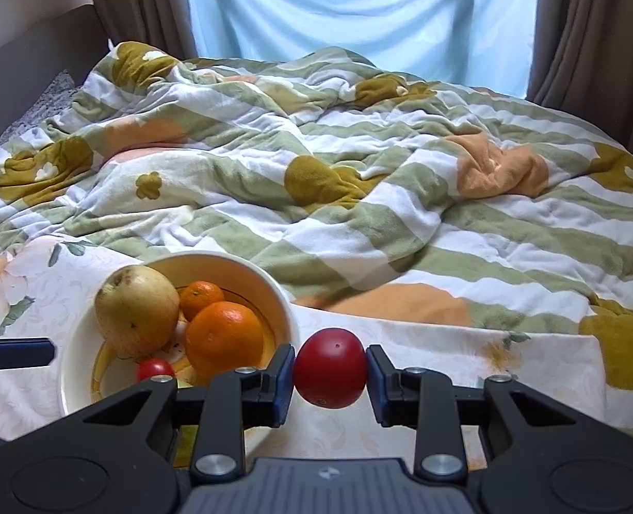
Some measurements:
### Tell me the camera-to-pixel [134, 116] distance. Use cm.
83.4 centimeters

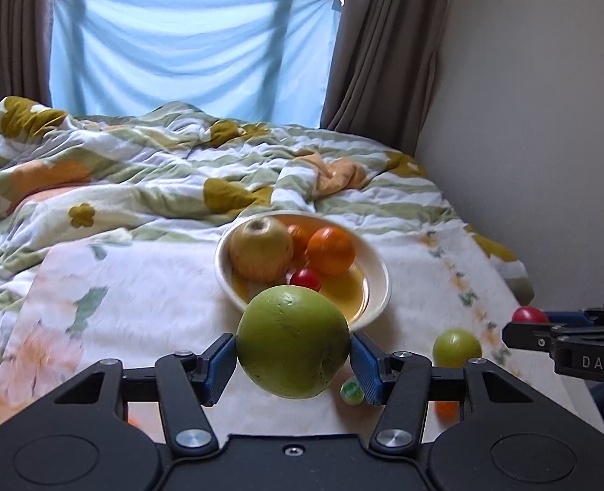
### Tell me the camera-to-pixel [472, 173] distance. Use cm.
110.4 centimeters

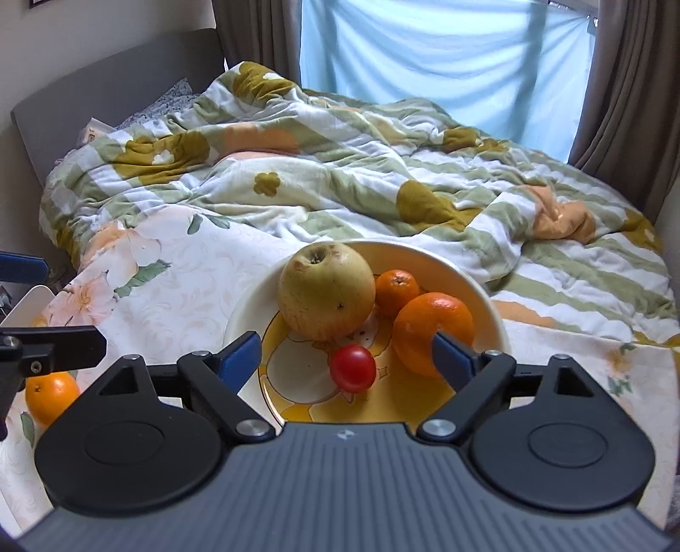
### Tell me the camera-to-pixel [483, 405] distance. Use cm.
6.5 centimeters

